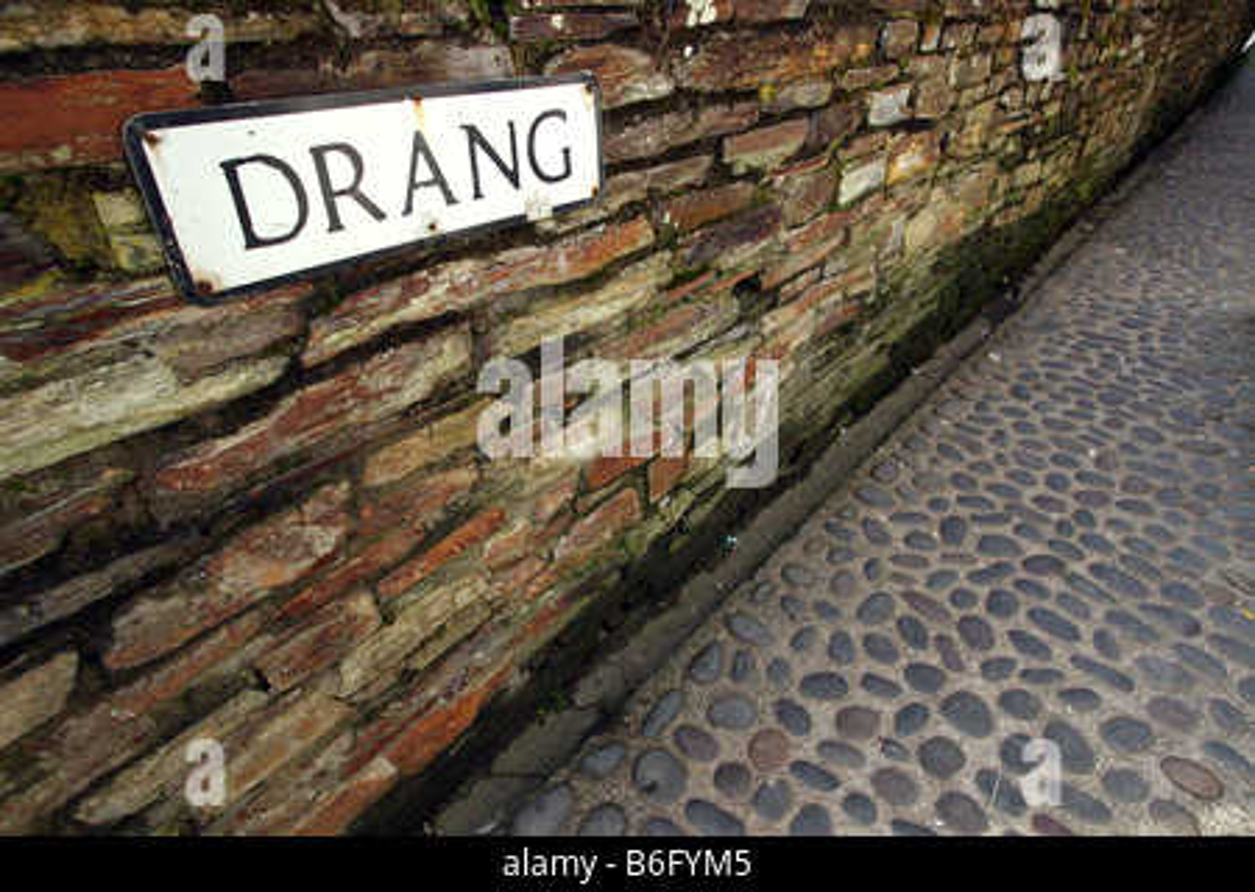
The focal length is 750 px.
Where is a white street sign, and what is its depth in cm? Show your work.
Location: (358, 174)
Endpoints: (151, 207), (598, 135)
Size in pixels = √((598 - 151)² + (207 - 135)²) = 453 px
Real size ≈ 46.0 cm
Depth = focal length × real size / size in pixels = 750 × 46.0 / 453 = 76.2 cm
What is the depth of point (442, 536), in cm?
104.6
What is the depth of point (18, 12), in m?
0.586
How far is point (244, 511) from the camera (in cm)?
83.2
